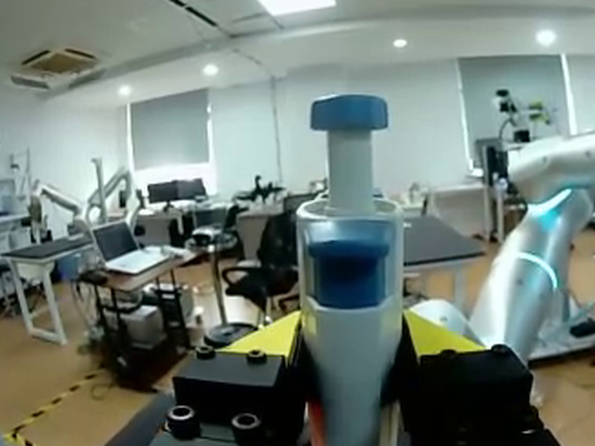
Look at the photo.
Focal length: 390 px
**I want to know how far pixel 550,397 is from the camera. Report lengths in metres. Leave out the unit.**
1.475

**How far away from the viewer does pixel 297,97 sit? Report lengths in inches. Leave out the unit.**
202.2

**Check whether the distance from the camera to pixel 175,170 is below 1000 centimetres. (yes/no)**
yes

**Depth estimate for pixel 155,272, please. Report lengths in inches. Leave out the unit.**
83.8

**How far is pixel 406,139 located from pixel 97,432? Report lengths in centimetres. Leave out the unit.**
472.9

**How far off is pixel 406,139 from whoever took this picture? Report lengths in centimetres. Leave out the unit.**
493.4

